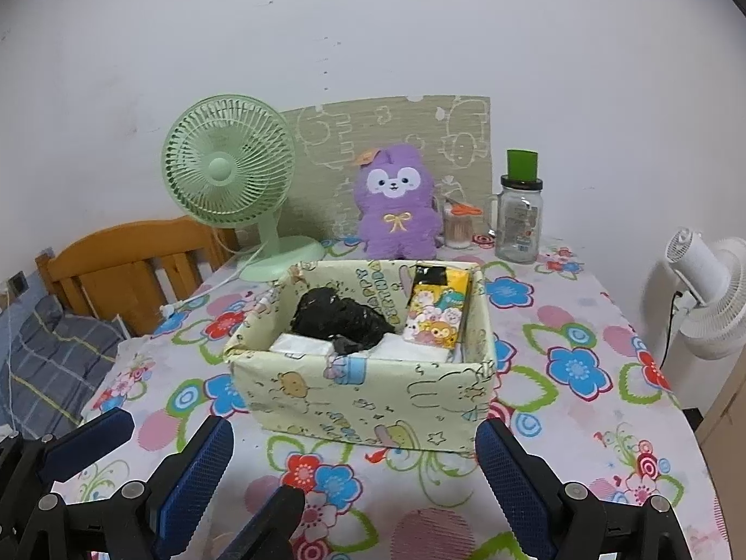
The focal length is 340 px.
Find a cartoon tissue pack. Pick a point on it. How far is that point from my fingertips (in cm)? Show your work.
Where the fingertips would meet: at (356, 422), depth: about 12.9 cm
Cartoon tissue pack: at (435, 306), depth: about 30.2 cm
Forward = object depth - fingertip depth = 30.2 - 12.9 = 17.3 cm
Right of the fingertips: about 7.4 cm
Down from the fingertips: about -5.8 cm
Distance = sqrt(forward^2 + right^2 + down^2) = sqrt(17.3^2 + 7.4^2 + (-5.8)^2) = 19.7 cm
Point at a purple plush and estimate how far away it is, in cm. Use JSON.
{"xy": [400, 203], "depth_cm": 51.7}
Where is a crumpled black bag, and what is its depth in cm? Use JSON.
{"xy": [340, 314], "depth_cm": 30.1}
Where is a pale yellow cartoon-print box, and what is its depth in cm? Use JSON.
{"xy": [357, 398], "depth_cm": 22.9}
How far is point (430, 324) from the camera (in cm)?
30.4
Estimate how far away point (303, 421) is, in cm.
26.6
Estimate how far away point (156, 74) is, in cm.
49.7
